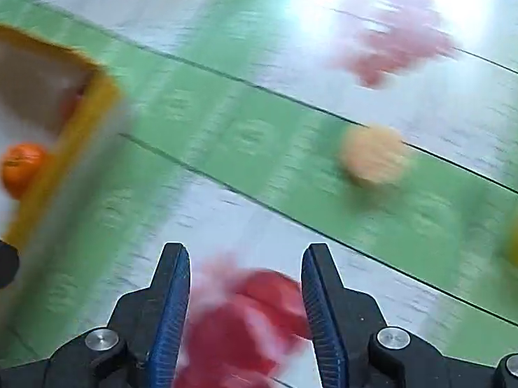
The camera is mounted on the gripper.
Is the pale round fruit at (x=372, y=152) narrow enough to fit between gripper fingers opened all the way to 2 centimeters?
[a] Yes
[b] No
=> b
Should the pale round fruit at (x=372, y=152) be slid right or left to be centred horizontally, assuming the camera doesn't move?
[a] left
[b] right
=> a
